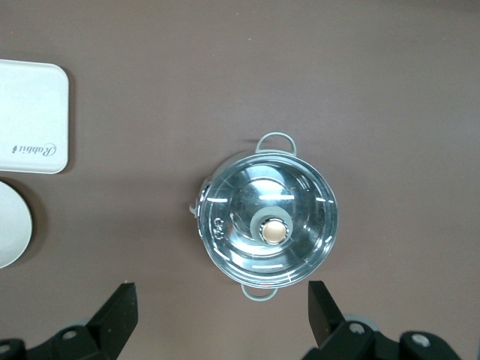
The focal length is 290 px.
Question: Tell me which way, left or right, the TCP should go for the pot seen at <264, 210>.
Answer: right

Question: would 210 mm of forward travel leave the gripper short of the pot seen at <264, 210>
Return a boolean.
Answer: true

